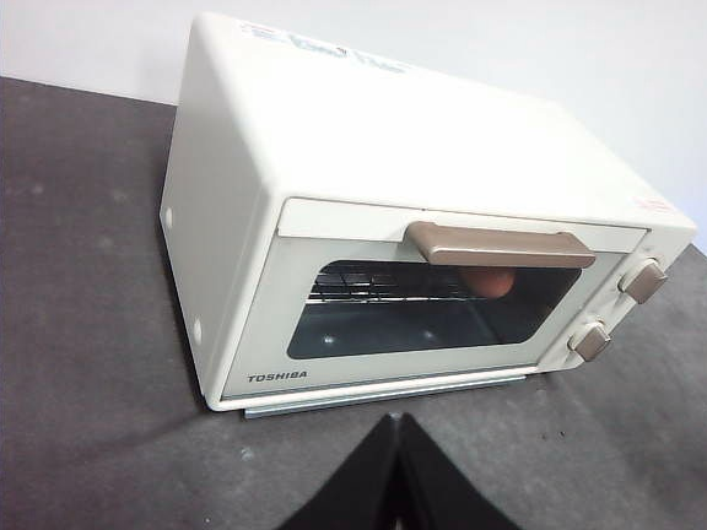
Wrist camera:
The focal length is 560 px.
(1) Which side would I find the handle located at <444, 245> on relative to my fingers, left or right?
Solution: right
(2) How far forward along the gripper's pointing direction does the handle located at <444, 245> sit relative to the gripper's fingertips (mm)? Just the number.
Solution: 185
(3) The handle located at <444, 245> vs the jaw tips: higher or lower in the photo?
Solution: higher
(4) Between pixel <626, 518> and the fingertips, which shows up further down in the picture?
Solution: pixel <626, 518>
